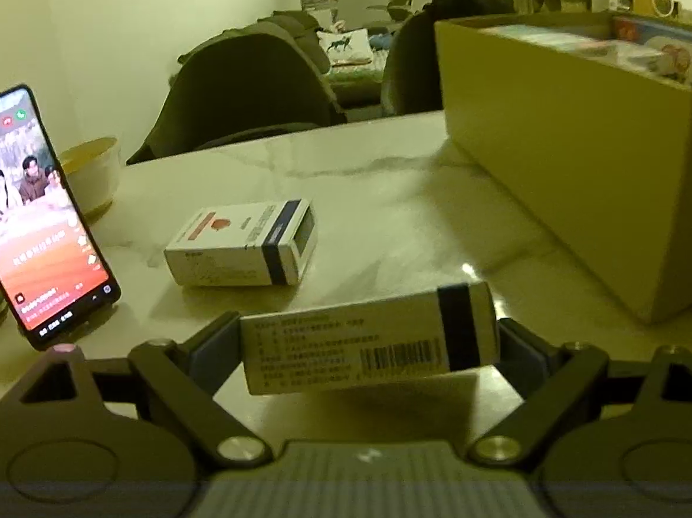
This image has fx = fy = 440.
If a spotlight crossed the photo starting at the right edge, would it light the lit phone after or before lighting the centre? Answer: After.
Which way does the tan storage box at pixel (633, 172) travel if it's shoved inward, toward the photo's middle, right or left? Answer: Left.
From the middle of the image, which direction, right or left, should a sideways sweep go so that it reaches the border having never met the tan storage box at pixel (633, 172)? Answer: Left.
